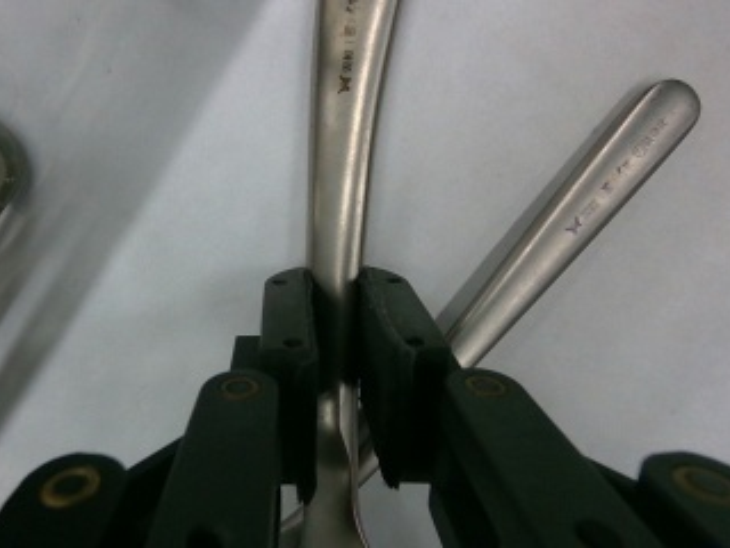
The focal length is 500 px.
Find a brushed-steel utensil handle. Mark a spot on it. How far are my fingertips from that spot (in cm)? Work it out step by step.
Where the fingertips would meet: pixel (334, 307), depth ≈ 11.4 cm
Brushed-steel utensil handle: pixel (639, 140), depth ≈ 10.3 cm
Ahead = object depth - fingertip depth = 10.3 - 11.4 = -1.1 cm
Right of the fingertips ≈ 6.3 cm
Down from the fingertips ≈ -3.5 cm
Total distance = sqrt(ahead^2 + right^2 + down^2) = sqrt((-1.1)^2 + 6.3^2 + (-3.5)^2) = 7.3 cm
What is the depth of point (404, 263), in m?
0.108
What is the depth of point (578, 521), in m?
0.045
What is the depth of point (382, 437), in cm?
7.6
